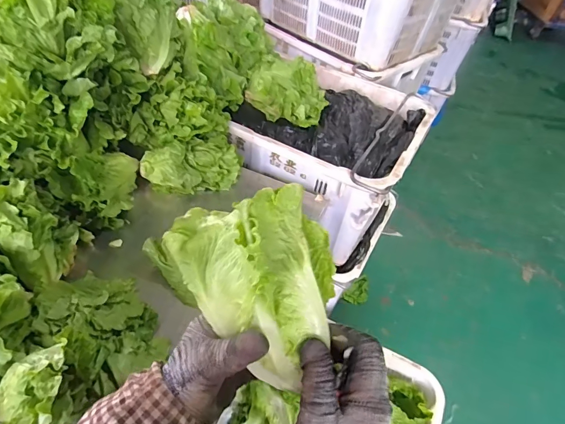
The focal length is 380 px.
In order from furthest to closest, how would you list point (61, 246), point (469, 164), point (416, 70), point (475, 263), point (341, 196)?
point (469, 164) → point (475, 263) → point (416, 70) → point (341, 196) → point (61, 246)

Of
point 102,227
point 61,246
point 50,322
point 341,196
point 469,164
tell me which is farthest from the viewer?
point 469,164

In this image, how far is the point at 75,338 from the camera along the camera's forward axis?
17.02 inches

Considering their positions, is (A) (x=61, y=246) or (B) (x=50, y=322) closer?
(B) (x=50, y=322)

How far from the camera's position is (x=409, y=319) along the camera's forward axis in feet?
5.421

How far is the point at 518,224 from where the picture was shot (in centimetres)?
218.6

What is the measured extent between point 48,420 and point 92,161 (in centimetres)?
52.9

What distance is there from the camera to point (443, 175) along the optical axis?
2.429m

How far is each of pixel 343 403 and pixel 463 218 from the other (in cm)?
227.1

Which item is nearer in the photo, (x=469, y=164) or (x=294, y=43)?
(x=294, y=43)

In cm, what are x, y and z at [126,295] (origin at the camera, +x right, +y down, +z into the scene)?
(-25.3, 13.4, 59.5)

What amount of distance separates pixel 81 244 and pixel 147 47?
437 mm

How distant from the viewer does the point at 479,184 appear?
235.0 centimetres

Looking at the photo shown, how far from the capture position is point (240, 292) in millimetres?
293

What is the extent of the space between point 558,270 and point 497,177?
0.607 m

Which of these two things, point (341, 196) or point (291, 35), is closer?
point (341, 196)

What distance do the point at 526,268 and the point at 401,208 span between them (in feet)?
2.073

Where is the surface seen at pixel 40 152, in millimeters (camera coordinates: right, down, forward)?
(-435, -108, 652)

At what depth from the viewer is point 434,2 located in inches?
48.45

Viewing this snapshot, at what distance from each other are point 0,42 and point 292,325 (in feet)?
2.169

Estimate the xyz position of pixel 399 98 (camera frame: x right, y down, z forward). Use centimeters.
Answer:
(35.1, -34.5, 116.7)

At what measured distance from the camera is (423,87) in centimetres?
214.2

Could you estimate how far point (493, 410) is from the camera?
145.5cm
